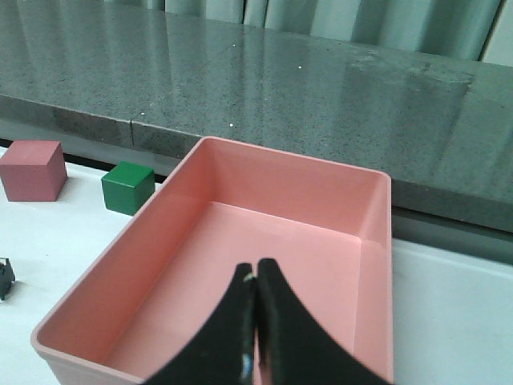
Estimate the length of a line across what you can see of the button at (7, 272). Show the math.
Actual size ≈ 3.7 cm
Edge pixels: (7, 258), (7, 293)
Size in pixels = 293 − 258 = 35 px
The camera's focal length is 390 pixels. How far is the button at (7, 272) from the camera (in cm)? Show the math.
Distance from the camera = focal length × actual size ÷ size in pixels = 390 × 3.7 ÷ 35 = 41.2 cm
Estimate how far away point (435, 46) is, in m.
0.981
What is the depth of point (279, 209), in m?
0.521
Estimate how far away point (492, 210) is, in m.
0.459
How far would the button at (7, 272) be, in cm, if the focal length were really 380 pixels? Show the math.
Distance from the camera = focal length × actual size ÷ size in pixels = 380 × 3.7 ÷ 35 = 40.2 cm
